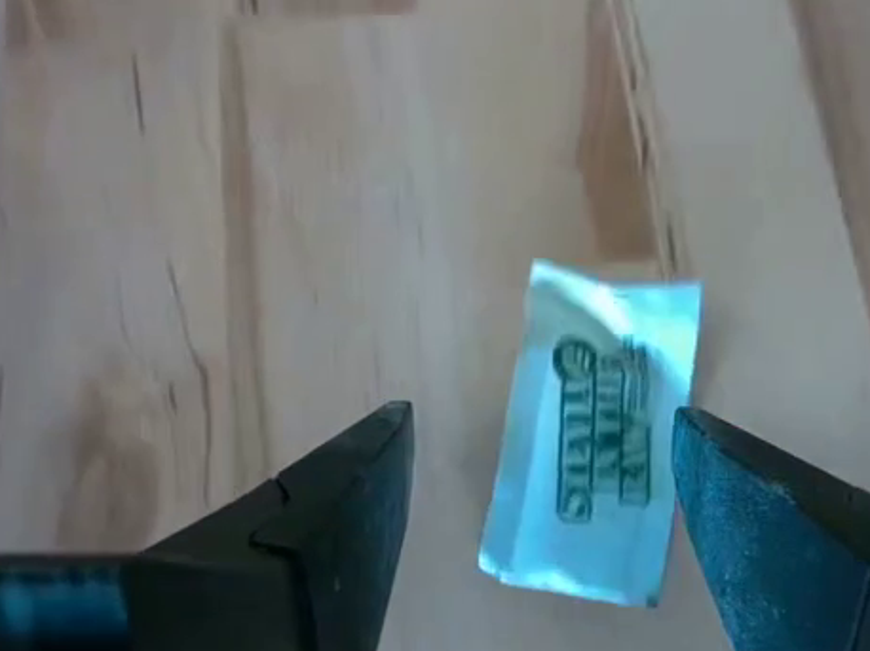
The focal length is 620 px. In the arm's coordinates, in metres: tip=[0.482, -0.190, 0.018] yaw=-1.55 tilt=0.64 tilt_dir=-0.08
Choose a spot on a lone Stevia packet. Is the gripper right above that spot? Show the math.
Lone Stevia packet: at (597, 435)
Going straight down, the gripper lands at: (547, 444)
Error right in the picture ≈ 0.010 m
Error up in the picture ≈ 0.002 m
Picture right, in the arm's axes = (cos(yaw), sin(yaw)) = (cos(-1.55), sin(-1.55)) = (0.021, -1.000)
Picture up, in the arm's axes = (-sin(yaw), cos(yaw)) = (1.000, 0.021)
Move = error right * picture right + error up * picture up = 0.010 * (0.021, -1.000) + 0.002 * (1.000, 0.021) = (0.002, -0.010) m
Target = tip + move = (0.482, -0.190) + (0.002, -0.010) = (0.484, -0.200) m
Length of the move = sqrt(0.002^2 + (-0.010)^2) = 0.010 m
Lined up (within 0.02 m)? 0.010 < 0.02, so yes
